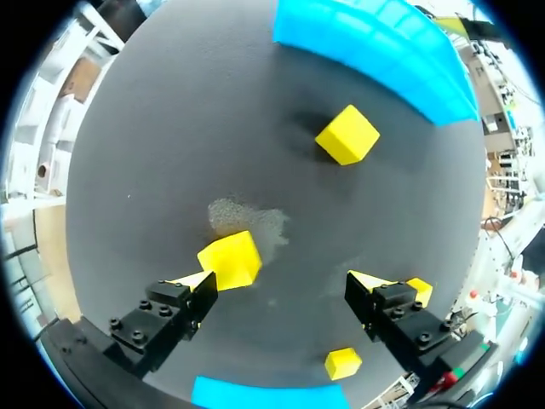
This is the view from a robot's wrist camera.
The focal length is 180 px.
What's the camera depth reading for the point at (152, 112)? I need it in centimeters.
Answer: About 11.2 centimeters
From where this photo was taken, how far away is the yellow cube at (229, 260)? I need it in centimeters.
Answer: About 10.4 centimeters
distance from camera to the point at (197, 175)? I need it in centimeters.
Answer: About 12.4 centimeters
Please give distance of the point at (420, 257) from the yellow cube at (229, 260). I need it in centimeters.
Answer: About 20.7 centimeters
